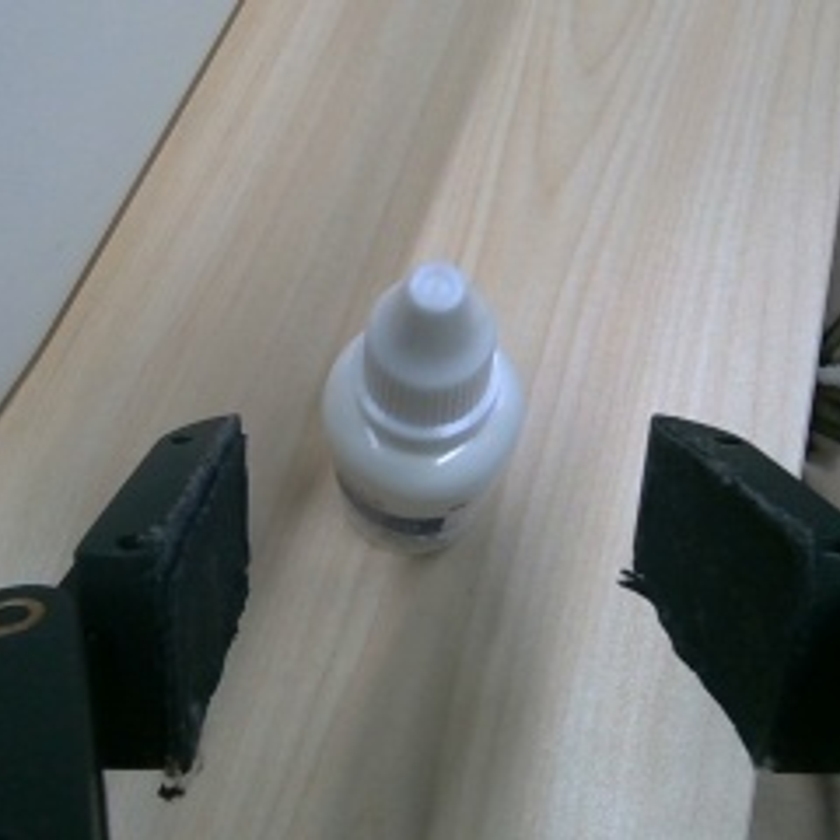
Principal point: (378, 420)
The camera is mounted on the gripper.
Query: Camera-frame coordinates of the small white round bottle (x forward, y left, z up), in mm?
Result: (96, -5, 2)
